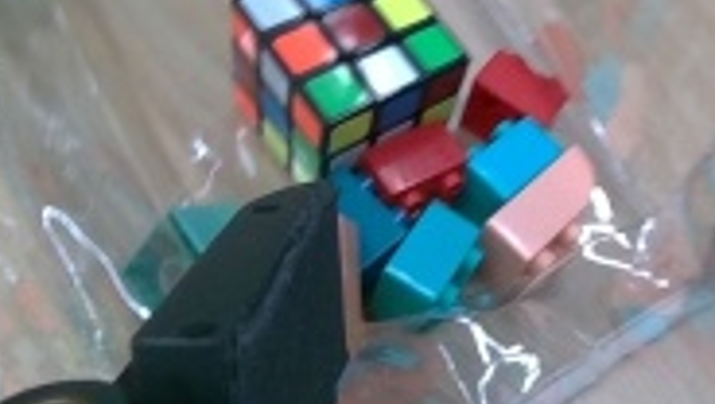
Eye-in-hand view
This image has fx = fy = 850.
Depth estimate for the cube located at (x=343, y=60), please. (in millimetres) 266 mm
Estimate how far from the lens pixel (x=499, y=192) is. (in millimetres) 281 mm
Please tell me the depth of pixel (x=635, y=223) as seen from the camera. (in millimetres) 314 mm
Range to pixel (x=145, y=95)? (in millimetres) 322 mm
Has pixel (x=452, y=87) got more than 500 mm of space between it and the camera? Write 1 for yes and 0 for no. 0
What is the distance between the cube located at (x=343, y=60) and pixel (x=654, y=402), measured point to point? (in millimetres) 157 mm
